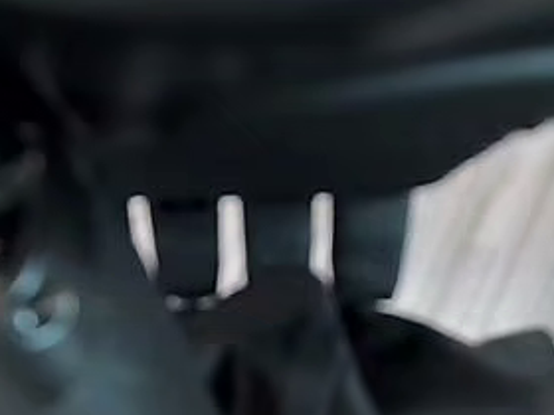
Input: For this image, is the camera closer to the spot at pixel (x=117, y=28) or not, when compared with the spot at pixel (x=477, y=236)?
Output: Yes.
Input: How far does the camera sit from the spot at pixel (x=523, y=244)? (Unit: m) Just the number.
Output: 0.759
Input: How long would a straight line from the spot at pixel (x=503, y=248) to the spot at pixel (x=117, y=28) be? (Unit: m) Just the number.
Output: 0.778
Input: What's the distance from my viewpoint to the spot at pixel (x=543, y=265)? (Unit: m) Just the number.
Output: 0.735
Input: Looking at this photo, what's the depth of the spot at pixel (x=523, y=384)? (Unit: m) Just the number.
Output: 0.089
